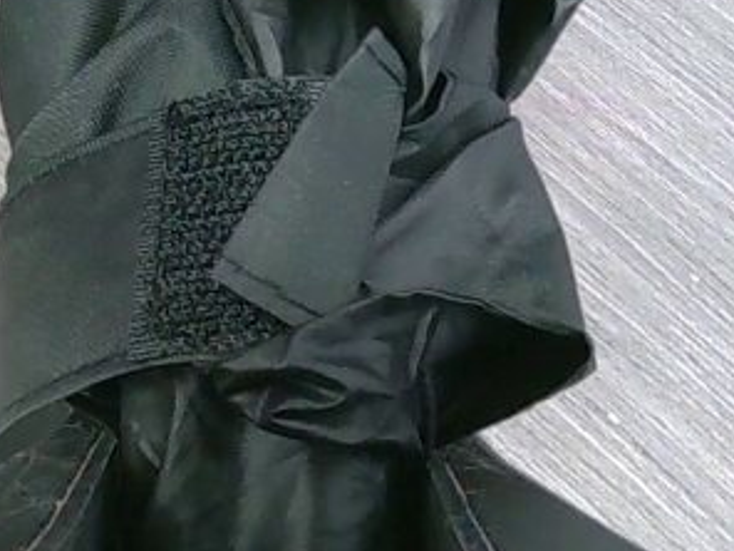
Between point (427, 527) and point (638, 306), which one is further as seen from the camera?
point (638, 306)

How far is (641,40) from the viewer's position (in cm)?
39.1

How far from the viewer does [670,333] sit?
1.139 feet

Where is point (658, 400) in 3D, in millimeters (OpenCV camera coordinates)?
(98, 42, 337)

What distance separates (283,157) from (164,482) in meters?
0.04

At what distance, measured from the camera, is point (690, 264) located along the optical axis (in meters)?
0.36

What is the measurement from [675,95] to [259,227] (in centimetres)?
32.6

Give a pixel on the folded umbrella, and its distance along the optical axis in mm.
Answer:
(288, 309), 90 mm

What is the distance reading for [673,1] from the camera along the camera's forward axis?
0.40 meters

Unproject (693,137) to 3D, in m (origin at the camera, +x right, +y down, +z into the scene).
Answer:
(0.123, -0.052, 0.379)

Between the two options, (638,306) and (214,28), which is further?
(638,306)

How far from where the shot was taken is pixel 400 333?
0.326 feet

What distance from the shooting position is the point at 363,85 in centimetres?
9.7

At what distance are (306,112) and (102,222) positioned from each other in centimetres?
2.4

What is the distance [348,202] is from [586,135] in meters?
0.29

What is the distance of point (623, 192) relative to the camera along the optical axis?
364 mm

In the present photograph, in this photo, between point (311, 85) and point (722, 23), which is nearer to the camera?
point (311, 85)

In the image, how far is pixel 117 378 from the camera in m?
0.10
